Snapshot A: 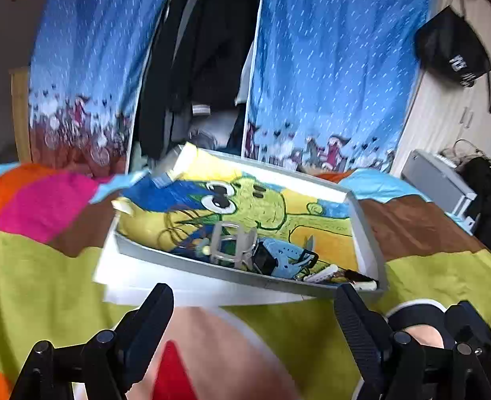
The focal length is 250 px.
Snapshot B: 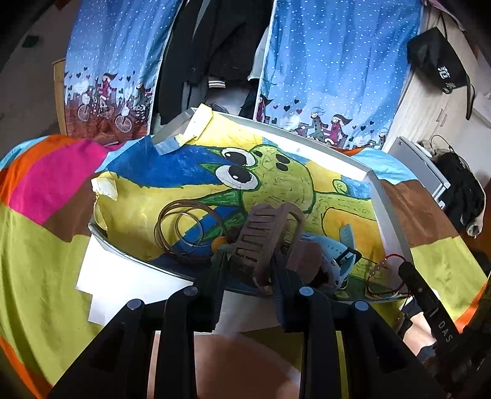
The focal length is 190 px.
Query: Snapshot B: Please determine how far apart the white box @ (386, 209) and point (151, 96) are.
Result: 87.5 cm
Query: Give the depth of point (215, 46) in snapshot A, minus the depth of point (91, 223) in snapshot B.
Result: 62.6 cm
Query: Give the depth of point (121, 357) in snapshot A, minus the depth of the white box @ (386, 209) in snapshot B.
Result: -18.4 cm
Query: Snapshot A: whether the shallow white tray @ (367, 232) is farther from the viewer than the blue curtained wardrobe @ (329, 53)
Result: nope
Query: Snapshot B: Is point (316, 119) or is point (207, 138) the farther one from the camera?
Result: point (316, 119)
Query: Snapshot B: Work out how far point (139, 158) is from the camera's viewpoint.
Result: 17.0 cm
